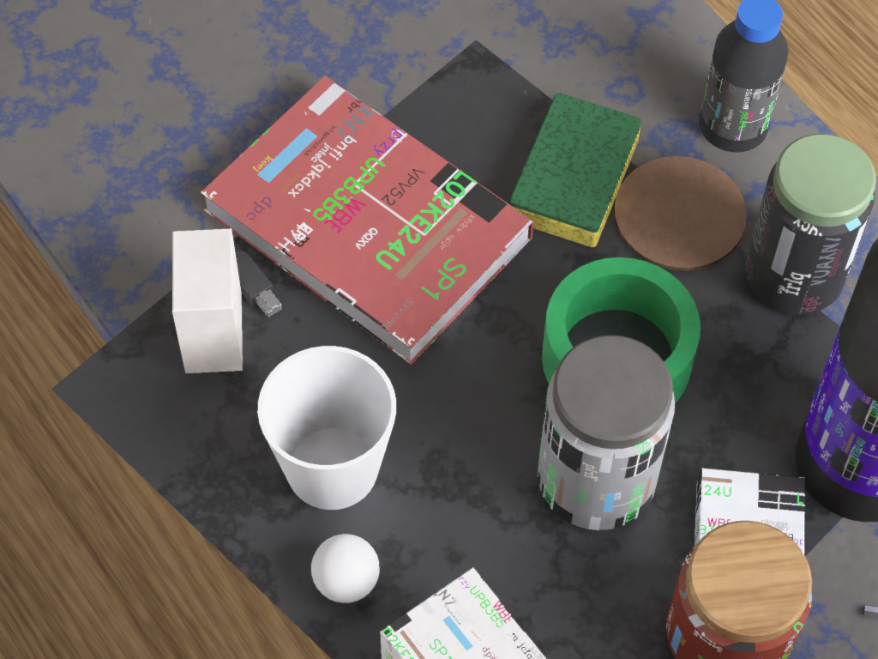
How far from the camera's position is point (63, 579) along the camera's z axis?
223.1 centimetres

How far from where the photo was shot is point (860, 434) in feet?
3.979

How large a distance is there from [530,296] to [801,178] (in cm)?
21.0

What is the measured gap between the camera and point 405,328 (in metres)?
1.346

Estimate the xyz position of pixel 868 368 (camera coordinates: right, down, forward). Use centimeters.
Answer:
(24.7, 2.2, 115.5)

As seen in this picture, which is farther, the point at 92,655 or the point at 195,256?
the point at 92,655

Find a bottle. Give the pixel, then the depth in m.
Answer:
(744, 77), 1.369 m

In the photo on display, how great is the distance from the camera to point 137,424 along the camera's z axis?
1.335m

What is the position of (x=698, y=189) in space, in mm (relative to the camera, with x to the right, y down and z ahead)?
(184, -99, 1425)

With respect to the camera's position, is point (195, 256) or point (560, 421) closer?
point (560, 421)

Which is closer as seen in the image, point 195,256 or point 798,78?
point 195,256

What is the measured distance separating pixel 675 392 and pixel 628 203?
0.525 ft

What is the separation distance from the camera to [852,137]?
253.0 cm

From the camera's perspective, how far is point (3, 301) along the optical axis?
7.884ft

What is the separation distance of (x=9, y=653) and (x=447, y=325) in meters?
1.008

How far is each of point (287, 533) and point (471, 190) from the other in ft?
0.909

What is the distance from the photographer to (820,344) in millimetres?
1369

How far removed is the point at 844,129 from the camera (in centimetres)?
253.6

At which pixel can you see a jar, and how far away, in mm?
(740, 595), 1177 mm
